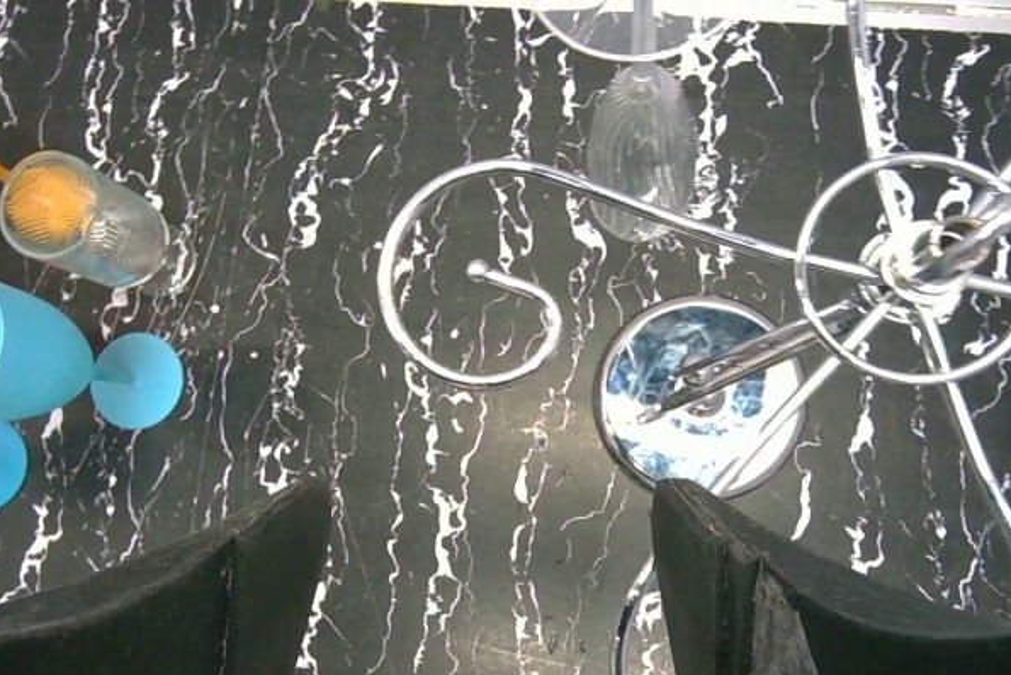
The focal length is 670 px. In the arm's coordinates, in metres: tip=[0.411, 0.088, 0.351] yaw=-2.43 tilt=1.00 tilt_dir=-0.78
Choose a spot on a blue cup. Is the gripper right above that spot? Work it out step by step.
Blue cup: at (36, 352)
Spot straight below the gripper: (560, 488)
Error right in the image ≈ -0.284 m
Error up in the image ≈ 0.076 m
Image right, in the arm's axes = (cos(yaw), sin(yaw)) = (cos(-2.43), sin(-2.43)) = (-0.757, -0.653)
Image up, in the arm's axes = (-sin(yaw), cos(yaw)) = (0.653, -0.757)
Move = error right × image right + error up × image up = -0.284 × (-0.757, -0.653) + 0.076 × (0.653, -0.757) = (0.265, 0.128) m
New position = tip + move = (0.411, 0.088) + (0.265, 0.128) = (0.676, 0.216) m
Length of the move = √(0.265² + 0.128²) = 0.294 m
Lined up (within 0.02 m)? 0.294 ≥ 0.02, so no
